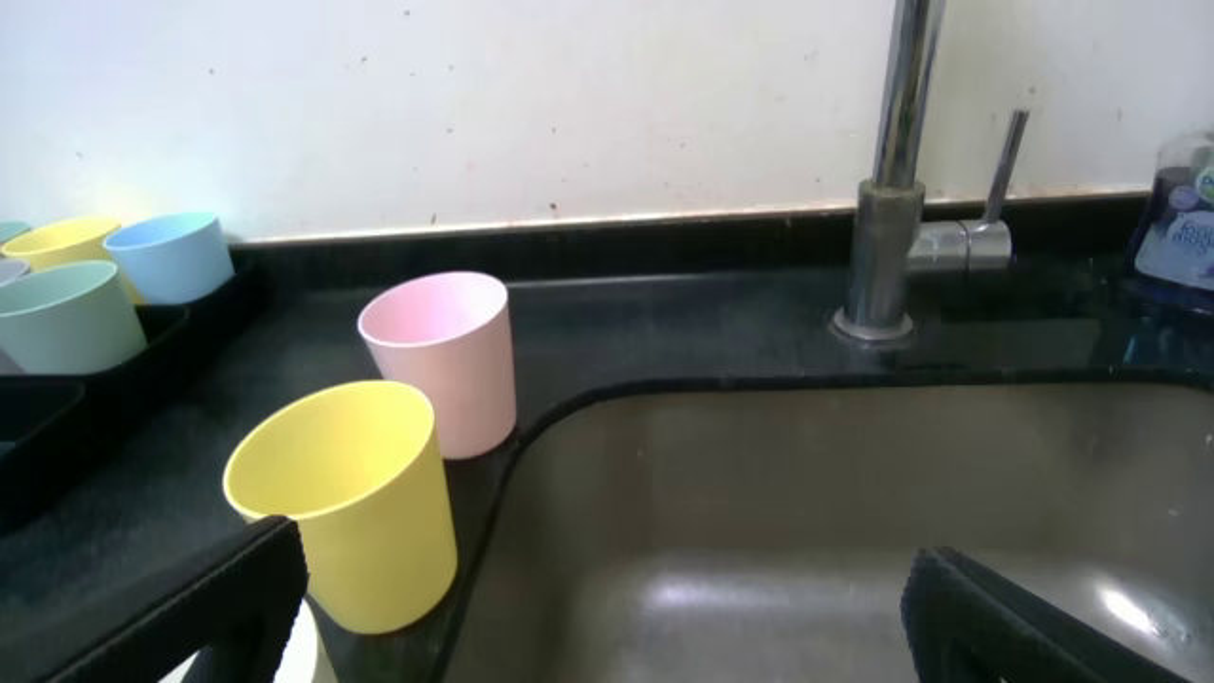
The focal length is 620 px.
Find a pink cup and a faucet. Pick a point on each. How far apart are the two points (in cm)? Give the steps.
Pink cup: at (442, 357), depth ≈ 28.6 cm
Faucet: at (892, 190), depth ≈ 35.1 cm
Gap in the image plane ≈ 25.6 cm
Depth gap = 35.1 - 28.6 = 6.5 cm
Total distance = √(gap in the image plane² + depth gap²) = √(25.6² + 6.5²) = 26.4 cm
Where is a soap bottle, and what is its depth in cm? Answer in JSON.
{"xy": [1175, 217], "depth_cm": 36.7}
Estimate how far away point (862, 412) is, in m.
0.33
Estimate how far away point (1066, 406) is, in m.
0.32
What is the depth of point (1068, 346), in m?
0.35
